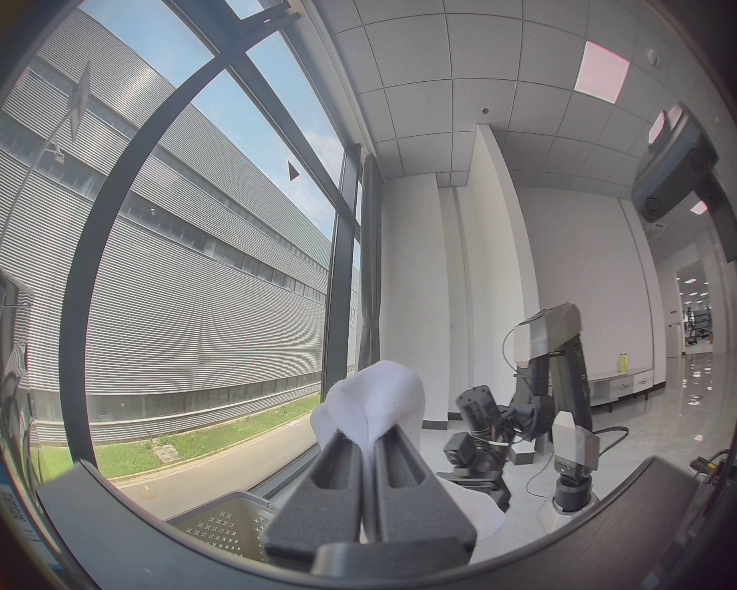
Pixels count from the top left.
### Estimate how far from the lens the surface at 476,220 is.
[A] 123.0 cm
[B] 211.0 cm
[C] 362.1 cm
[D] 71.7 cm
B

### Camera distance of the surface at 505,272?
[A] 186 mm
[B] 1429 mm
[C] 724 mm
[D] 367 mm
B

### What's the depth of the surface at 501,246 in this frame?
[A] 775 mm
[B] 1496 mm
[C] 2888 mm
B

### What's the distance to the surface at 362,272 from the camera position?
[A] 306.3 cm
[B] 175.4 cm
B

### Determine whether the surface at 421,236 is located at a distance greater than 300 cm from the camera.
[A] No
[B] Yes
A

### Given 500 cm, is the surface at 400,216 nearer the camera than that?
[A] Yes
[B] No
A

